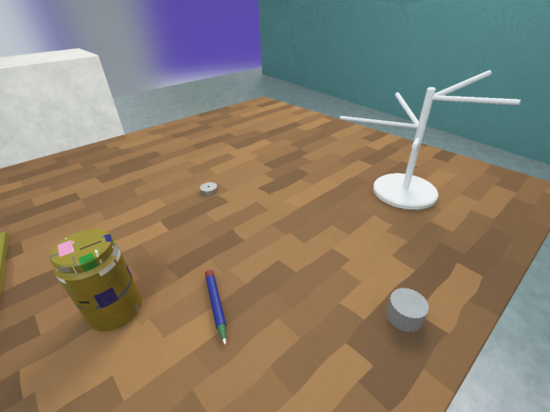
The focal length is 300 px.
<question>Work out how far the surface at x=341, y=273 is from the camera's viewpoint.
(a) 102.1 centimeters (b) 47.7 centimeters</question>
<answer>b</answer>
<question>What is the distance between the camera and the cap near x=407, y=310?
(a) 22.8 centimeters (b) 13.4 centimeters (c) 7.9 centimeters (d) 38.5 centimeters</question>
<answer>d</answer>
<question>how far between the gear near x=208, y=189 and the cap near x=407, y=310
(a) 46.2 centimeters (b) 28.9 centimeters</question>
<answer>a</answer>
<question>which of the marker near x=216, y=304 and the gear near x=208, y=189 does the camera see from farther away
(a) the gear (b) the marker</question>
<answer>a</answer>
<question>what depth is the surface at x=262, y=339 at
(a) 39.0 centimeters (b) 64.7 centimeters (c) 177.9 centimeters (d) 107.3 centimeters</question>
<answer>a</answer>
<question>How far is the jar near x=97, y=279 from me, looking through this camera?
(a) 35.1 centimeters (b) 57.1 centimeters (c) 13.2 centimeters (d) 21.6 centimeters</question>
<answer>a</answer>
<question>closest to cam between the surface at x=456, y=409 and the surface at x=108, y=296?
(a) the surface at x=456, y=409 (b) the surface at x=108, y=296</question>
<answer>b</answer>
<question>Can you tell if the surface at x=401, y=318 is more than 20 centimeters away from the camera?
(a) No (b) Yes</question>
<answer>b</answer>
